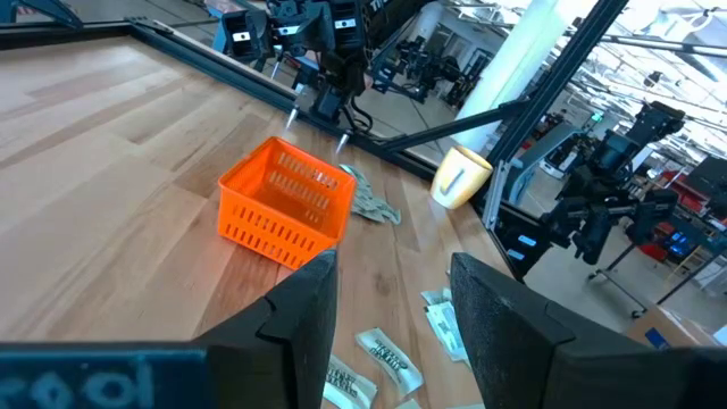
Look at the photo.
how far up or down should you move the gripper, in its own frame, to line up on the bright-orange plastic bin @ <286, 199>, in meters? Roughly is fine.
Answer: 0.08 m down
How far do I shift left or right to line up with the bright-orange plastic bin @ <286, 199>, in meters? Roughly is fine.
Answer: 0.11 m left
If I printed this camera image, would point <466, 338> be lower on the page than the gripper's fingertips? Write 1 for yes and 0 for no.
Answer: 1
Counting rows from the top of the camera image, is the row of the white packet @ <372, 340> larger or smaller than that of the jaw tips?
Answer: larger
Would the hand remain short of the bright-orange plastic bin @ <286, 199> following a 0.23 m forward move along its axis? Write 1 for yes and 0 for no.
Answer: 1
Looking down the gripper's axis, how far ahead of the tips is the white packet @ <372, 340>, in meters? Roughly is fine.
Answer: 0.16 m
